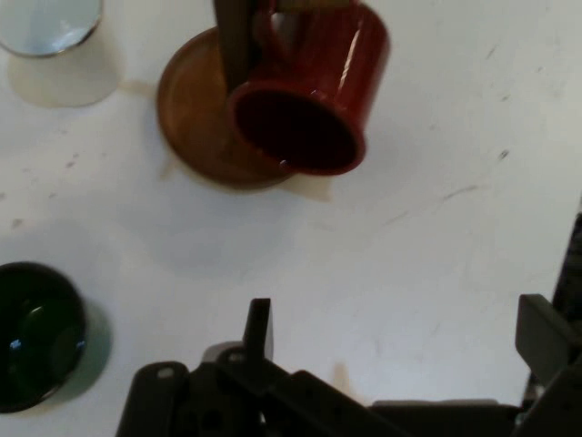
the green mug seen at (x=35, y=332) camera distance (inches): 16.2
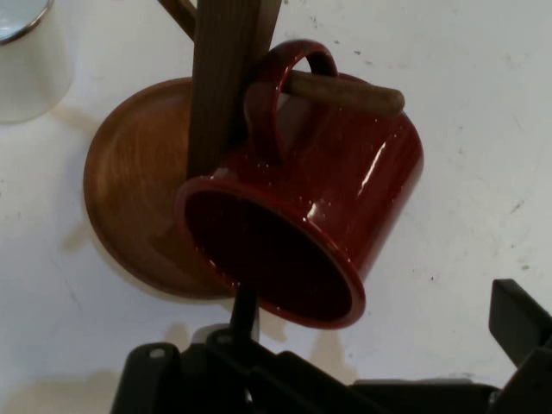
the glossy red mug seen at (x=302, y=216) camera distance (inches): 8.1
